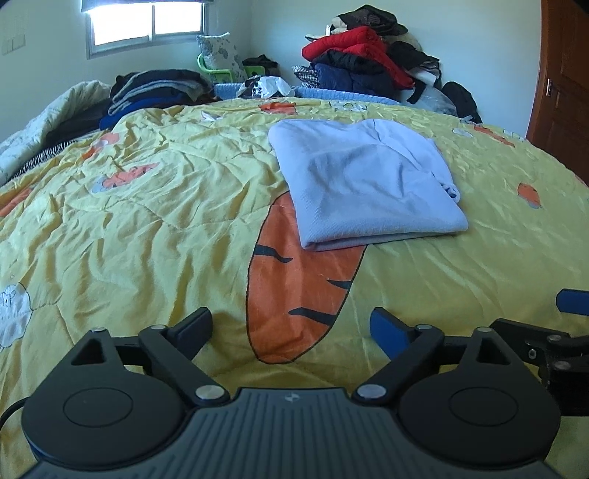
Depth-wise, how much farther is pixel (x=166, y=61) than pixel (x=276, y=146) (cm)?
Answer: 135.1 cm
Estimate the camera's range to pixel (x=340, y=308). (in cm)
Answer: 15.7 cm
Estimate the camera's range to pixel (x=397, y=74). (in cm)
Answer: 131.9 cm
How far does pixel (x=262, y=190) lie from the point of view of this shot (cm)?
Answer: 25.8 cm
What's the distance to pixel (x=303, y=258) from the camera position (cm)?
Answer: 18.9 cm
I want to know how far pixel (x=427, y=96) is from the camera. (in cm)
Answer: 137.1 cm
